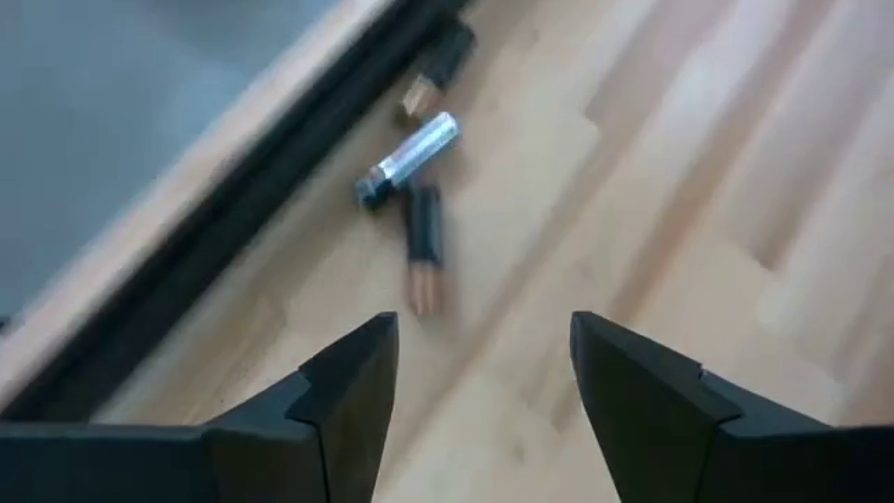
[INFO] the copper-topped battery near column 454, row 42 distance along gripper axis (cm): 11.0
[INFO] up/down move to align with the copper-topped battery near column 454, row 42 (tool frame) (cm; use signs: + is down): -7.5
